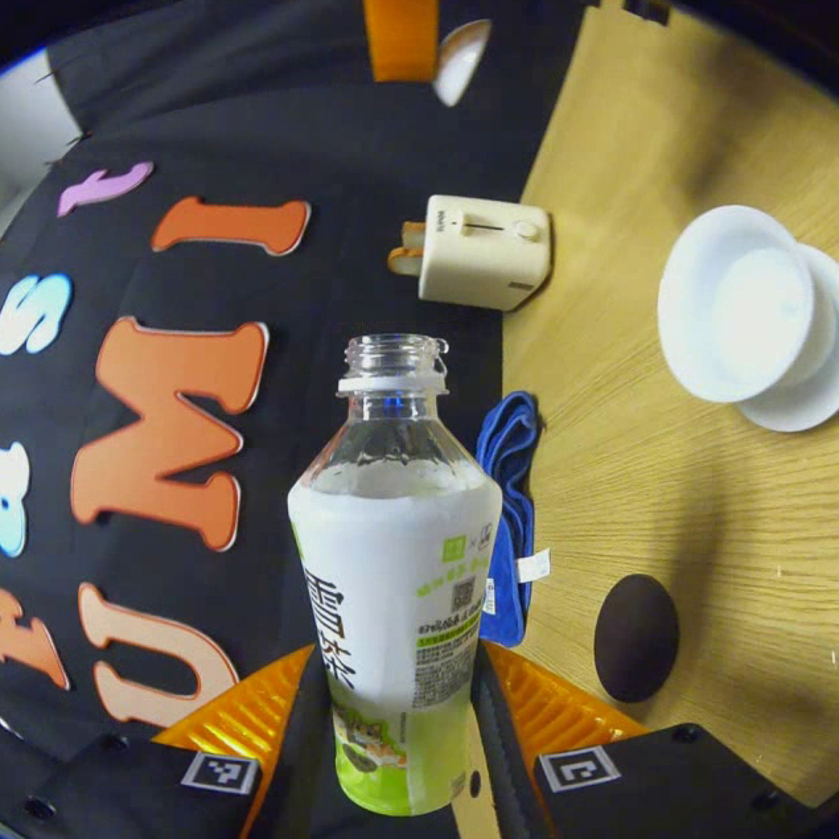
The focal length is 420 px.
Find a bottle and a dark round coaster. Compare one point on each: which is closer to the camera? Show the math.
Bottle: pixel (391, 496), depth ≈ 8.4 cm
Dark round coaster: pixel (638, 612), depth ≈ 20.8 cm
Comparison: 8.4 < 20.8
Closer to the camera: bottle
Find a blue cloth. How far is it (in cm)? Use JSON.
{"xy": [509, 423], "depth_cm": 44.4}
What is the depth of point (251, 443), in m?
0.534
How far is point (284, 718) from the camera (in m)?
0.084
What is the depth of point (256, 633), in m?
0.500
